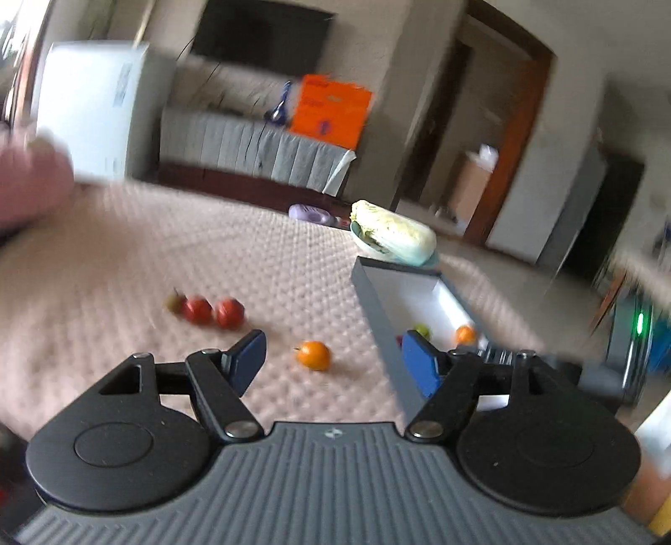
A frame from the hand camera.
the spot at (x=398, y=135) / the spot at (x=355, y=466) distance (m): 2.4
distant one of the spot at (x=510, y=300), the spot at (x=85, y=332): spot at (x=510, y=300)
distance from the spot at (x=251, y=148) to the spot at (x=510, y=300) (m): 2.1
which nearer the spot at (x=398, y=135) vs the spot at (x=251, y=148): spot at (x=251, y=148)
